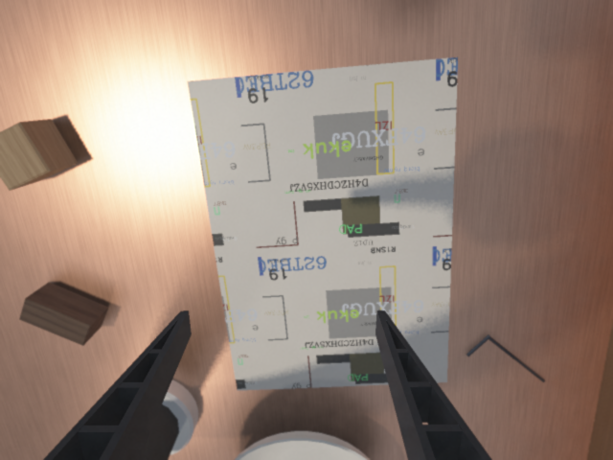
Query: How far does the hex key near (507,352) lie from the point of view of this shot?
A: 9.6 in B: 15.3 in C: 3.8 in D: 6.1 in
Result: B
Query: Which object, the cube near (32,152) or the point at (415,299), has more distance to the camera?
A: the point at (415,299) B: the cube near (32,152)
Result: A
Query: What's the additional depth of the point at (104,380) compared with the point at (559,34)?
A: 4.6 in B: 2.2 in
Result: A
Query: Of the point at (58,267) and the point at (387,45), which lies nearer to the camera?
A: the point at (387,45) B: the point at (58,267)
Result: A
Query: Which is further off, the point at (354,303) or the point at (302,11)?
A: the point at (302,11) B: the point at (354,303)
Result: B
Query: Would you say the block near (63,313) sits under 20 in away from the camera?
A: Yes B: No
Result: A
